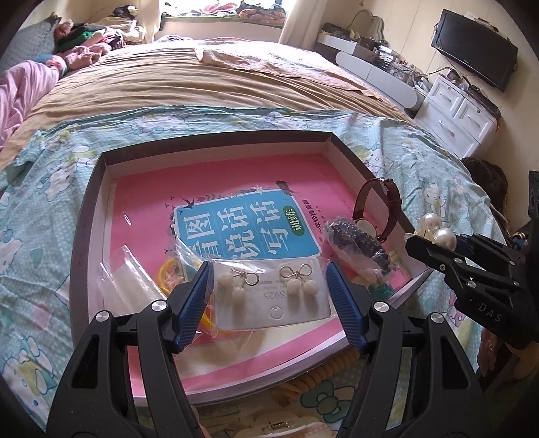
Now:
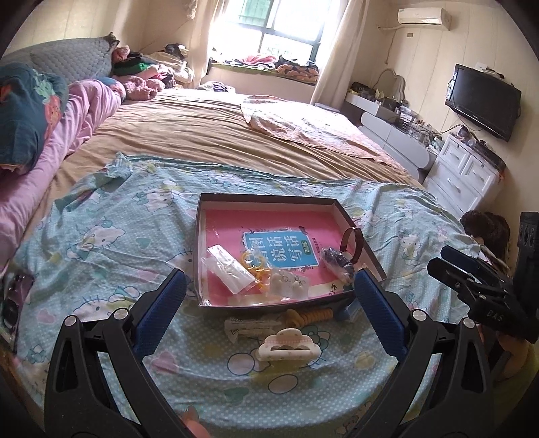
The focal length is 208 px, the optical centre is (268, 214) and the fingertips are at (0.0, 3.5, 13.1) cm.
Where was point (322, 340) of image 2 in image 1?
[342, 403]
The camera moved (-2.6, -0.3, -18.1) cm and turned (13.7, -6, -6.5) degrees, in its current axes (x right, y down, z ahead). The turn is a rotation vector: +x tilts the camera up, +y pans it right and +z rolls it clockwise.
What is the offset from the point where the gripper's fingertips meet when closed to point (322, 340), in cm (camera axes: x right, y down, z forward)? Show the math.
In image 1: (342, 403)
Lens distortion: too large to triangulate
Estimated depth ≈ 24.0 cm
Right of the camera ≈ 7.3 cm
Down from the camera ≈ 17.2 cm
From the fingertips = (right, down, depth) − fingertips = (7.3, 17.2, 24.0) − (0.0, 3.5, 13.1) = (7.3, 13.7, 10.9) cm
Would closing now pinch that exact spot? no
